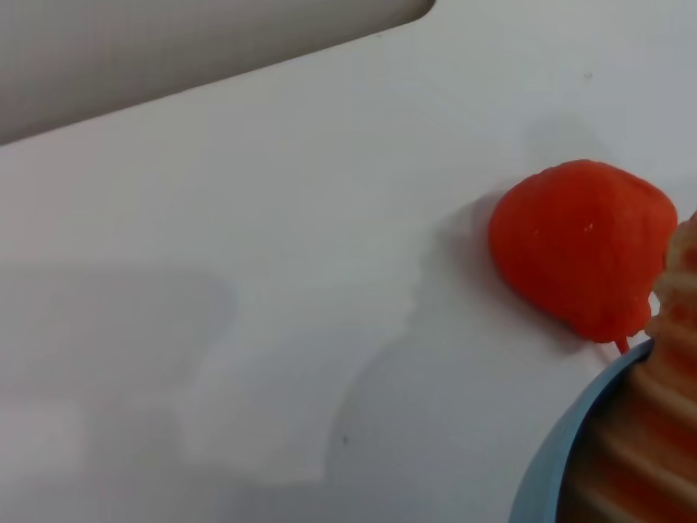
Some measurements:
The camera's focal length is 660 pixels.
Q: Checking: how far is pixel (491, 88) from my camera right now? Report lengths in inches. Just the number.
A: 15.5
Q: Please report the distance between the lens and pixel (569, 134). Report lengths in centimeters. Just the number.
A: 39.5
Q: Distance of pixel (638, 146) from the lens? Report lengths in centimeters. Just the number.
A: 40.8
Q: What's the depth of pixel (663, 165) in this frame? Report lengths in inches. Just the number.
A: 16.0
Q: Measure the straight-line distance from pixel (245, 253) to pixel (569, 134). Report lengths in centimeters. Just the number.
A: 21.4
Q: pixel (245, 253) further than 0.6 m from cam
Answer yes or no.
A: No
